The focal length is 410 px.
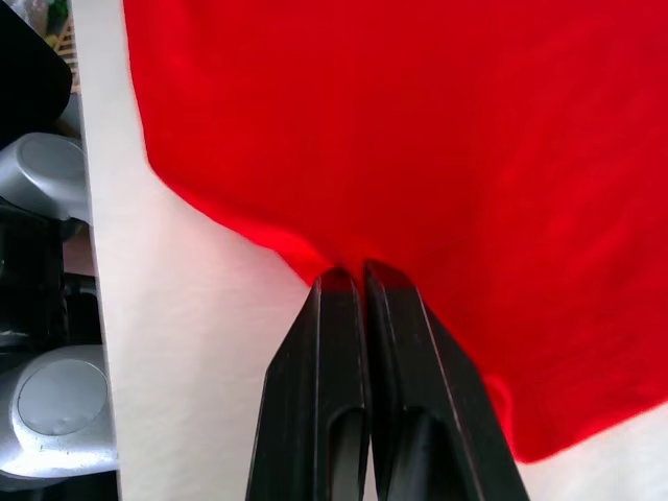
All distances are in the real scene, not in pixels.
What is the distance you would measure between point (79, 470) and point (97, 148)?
0.774 ft

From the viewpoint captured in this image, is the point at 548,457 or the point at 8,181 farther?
the point at 8,181

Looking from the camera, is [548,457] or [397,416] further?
[548,457]

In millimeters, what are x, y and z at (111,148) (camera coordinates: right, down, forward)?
(-101, -45, 184)

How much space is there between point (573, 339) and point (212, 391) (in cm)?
10.7

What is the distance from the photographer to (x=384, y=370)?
0.063m

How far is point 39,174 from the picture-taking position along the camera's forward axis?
37.9cm

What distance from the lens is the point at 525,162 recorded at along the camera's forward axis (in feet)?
0.447

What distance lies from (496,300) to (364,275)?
0.046 m

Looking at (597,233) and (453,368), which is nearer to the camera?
(453,368)

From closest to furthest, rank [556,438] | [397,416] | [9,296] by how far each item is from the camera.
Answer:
1. [397,416]
2. [556,438]
3. [9,296]

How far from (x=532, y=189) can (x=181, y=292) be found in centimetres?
12.6

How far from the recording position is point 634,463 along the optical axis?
0.099m

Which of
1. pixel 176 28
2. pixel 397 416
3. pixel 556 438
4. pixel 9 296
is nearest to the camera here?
pixel 397 416

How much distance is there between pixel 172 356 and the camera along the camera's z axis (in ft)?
0.453

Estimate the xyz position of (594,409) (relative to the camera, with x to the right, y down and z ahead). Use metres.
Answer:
(0.065, 0.040, 0.100)

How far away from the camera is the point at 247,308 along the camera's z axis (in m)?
0.139

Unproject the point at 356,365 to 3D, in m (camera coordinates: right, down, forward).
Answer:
(0.003, 0.018, 0.061)

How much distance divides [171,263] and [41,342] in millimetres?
249

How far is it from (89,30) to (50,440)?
26.6 centimetres

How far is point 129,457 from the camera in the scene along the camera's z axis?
12.5 centimetres

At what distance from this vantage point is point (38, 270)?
350mm

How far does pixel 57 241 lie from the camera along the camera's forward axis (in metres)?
0.384
